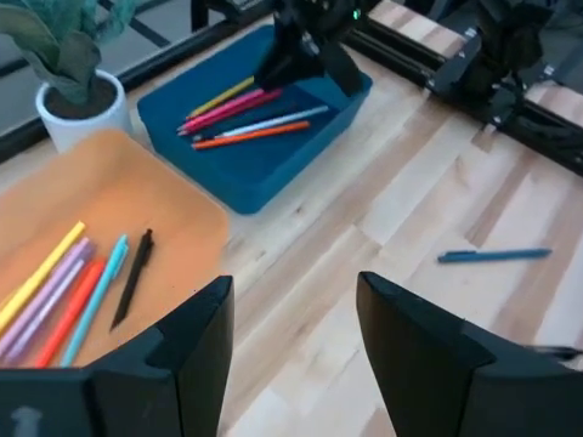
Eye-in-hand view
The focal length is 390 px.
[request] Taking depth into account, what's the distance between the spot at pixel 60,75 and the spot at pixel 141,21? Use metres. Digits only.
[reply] 1.934
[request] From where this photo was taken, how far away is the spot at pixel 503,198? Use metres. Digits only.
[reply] 0.539
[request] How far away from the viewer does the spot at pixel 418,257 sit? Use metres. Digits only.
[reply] 0.465
